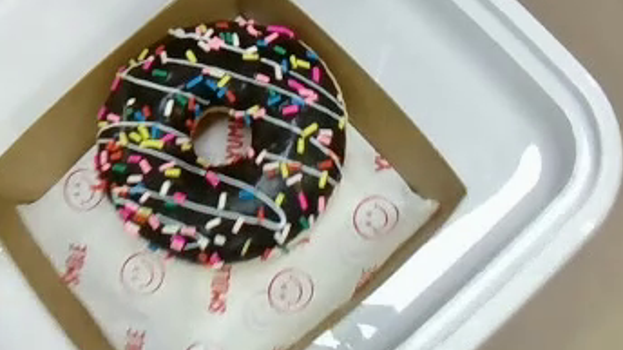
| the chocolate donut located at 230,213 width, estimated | 8.9 cm |
